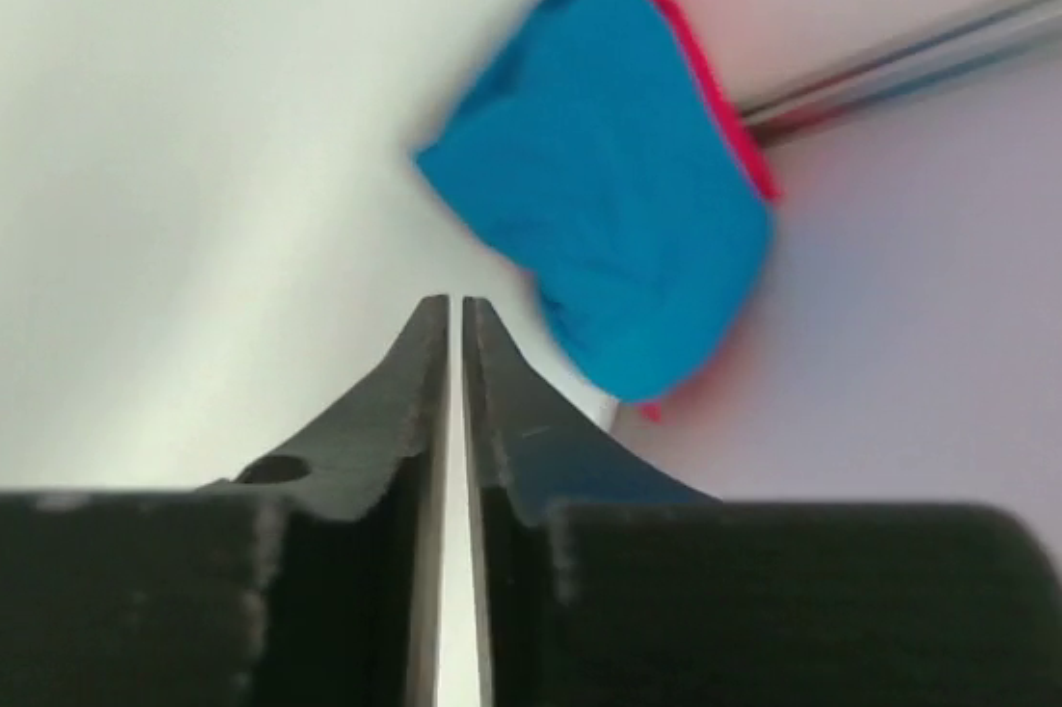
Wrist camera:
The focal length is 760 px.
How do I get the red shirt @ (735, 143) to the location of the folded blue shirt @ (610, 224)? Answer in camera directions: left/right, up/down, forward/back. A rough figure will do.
left by 9 cm, then down by 6 cm, then back by 4 cm
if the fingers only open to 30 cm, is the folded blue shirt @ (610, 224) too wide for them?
no
